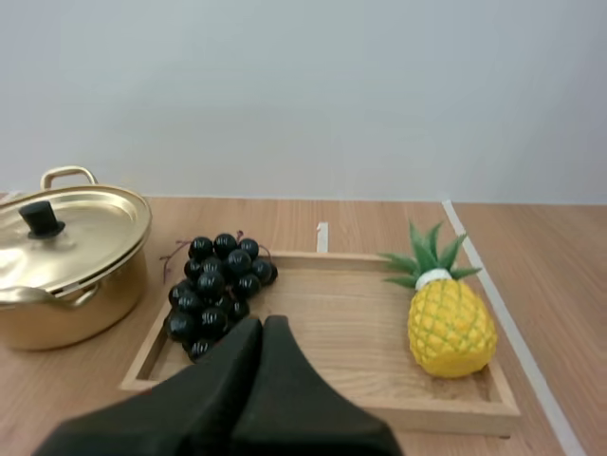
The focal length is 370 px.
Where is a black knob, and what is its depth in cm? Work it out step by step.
Position in the image: (39, 216)
Opposite edges: (35, 202), (49, 237)
Size in the image = √((49 − 35)² + (237 − 202)²) = 38 px
Actual size ≈ 3.1 cm
Distance from the camera = focal length × actual size ÷ size in the image = 370 × 3.1 ÷ 38 = 30.2 cm
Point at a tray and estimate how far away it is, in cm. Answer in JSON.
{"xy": [346, 315], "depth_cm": 31.9}
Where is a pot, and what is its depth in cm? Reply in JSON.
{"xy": [74, 271], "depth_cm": 27.5}
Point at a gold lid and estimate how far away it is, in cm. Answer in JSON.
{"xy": [106, 218], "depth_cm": 33.8}
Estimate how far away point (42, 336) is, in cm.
28.4
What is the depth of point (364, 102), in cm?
43.0
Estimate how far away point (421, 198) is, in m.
0.497
